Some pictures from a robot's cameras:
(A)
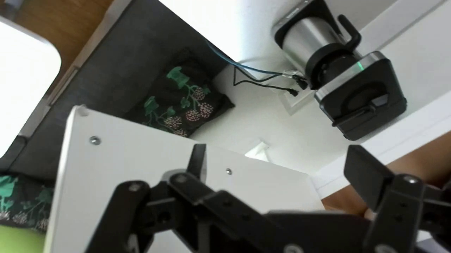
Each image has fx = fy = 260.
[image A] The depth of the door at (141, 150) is 25.8 cm.
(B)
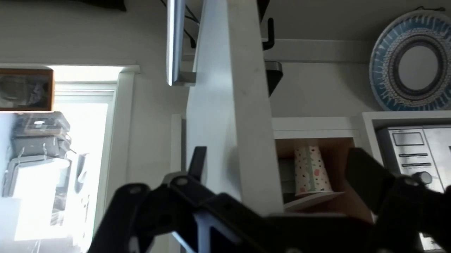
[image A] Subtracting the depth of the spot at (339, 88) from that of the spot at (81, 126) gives -34.3 cm.
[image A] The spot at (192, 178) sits 11.7 cm from the camera.
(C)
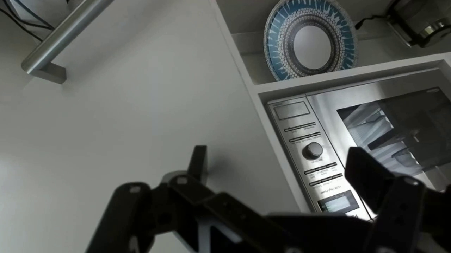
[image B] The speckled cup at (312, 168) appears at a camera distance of 59.3 cm.
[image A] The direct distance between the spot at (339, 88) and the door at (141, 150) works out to 47.3 cm.
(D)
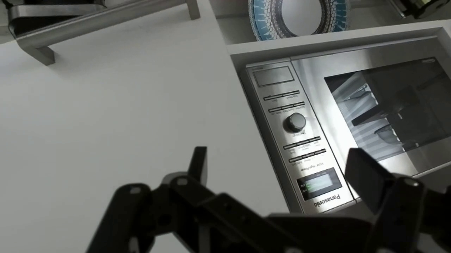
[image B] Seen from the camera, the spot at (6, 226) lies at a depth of 82.8 cm.
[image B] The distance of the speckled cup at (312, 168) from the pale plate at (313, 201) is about 8.6 cm.
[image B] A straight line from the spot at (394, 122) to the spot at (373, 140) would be 9.1 cm long.
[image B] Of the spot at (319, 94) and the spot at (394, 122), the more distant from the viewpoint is the spot at (319, 94).
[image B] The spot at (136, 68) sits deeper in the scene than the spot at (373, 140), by 37.5 cm.
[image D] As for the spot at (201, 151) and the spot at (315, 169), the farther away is the spot at (315, 169).
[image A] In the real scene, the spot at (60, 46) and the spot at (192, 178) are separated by 179.6 cm, point to point.
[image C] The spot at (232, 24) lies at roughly 102.0 cm from the camera.
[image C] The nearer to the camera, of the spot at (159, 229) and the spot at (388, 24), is the spot at (159, 229).
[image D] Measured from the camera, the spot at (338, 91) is 46.6 cm away.
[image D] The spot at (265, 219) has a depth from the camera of 8.4 cm.
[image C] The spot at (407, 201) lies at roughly 9.5 cm from the camera.
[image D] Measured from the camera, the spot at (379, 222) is 8.1 cm away.
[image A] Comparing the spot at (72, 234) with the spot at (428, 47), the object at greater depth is the spot at (428, 47).
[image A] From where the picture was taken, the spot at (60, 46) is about 153.7 cm away.
